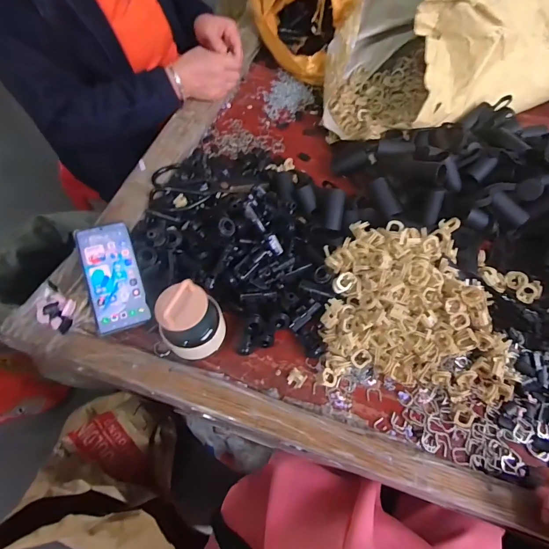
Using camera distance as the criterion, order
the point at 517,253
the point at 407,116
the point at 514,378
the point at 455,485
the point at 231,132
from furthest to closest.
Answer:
the point at 231,132
the point at 407,116
the point at 517,253
the point at 514,378
the point at 455,485

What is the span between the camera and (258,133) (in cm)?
69.8

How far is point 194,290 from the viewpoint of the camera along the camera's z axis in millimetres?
415

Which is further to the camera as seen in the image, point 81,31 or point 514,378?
point 81,31

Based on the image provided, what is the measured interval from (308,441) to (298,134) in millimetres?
545

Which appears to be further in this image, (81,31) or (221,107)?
(221,107)

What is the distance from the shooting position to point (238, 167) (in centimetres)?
63.5

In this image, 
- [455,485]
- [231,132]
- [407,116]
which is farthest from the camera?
[231,132]

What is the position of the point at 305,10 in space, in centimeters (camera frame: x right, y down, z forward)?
(7.3, -60.9, 81.2)

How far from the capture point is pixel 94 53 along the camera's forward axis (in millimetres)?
586

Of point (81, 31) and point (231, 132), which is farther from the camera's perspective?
point (231, 132)

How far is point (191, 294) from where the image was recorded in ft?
1.359

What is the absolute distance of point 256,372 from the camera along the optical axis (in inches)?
18.90

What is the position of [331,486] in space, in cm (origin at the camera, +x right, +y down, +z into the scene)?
(7.5, 28.1, 46.6)

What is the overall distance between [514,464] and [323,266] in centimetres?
32.6

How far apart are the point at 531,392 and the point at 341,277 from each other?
0.281m

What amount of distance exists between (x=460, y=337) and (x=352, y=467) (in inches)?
8.37

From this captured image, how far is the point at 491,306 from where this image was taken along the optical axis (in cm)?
48.0

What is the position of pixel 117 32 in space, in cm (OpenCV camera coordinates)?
(-27.3, -42.1, 61.3)

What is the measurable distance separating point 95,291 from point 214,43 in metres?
0.540

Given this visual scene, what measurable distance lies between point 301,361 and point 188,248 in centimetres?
22.8

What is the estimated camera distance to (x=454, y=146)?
0.560 metres

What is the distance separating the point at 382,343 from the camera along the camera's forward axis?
46.6 centimetres
